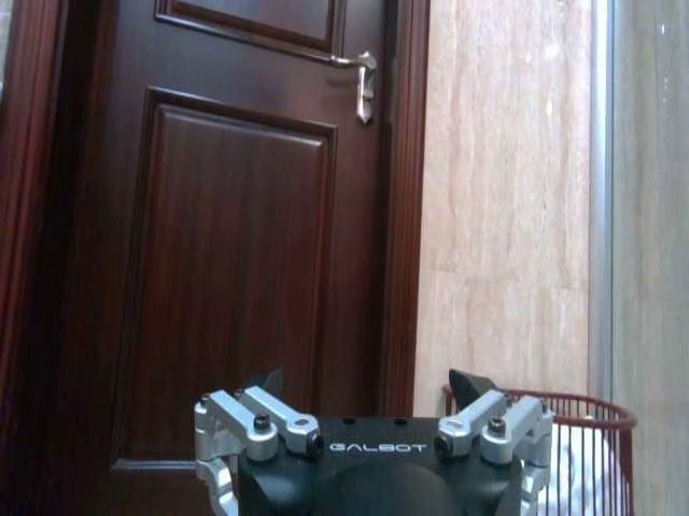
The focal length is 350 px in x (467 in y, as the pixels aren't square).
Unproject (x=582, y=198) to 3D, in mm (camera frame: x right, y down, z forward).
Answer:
(621, -127, 933)

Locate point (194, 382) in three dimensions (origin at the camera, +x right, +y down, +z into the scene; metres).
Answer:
(-0.347, 0.201, 0.773)

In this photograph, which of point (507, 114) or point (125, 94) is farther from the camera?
point (507, 114)

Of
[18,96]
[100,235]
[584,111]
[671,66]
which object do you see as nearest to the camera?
[18,96]

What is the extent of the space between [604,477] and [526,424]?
2.168ft

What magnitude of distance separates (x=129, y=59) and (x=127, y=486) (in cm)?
69.6

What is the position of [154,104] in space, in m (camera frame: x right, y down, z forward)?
(-0.444, -0.266, 0.786)

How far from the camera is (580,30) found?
978mm

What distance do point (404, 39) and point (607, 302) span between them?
0.705m

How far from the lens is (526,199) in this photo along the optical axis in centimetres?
88.8

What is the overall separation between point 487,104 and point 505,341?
44.4 centimetres

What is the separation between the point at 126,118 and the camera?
2.522 ft

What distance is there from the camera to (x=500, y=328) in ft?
2.754

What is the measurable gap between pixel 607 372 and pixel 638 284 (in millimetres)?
240

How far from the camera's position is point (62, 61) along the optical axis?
66.2 cm

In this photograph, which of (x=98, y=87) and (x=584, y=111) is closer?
(x=98, y=87)

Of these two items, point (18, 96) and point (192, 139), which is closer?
point (18, 96)

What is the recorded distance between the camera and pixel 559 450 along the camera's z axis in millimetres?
592

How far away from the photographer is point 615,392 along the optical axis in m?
0.872

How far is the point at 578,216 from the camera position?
0.924 meters

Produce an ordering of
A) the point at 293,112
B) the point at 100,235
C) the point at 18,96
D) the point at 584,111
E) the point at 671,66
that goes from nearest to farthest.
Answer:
1. the point at 18,96
2. the point at 100,235
3. the point at 293,112
4. the point at 584,111
5. the point at 671,66

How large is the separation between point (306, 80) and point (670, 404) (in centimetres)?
115.0

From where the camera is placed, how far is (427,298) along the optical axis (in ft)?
2.631
